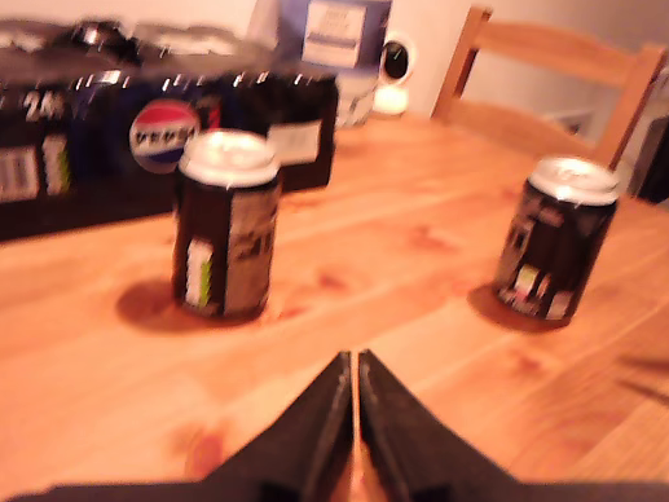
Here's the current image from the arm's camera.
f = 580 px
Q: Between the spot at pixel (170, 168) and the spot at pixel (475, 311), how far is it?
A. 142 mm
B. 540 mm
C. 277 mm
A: C
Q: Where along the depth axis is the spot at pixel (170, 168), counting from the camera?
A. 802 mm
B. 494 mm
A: B
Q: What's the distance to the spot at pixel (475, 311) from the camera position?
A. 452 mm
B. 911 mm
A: A
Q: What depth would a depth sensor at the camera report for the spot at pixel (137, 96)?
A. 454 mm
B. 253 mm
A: A
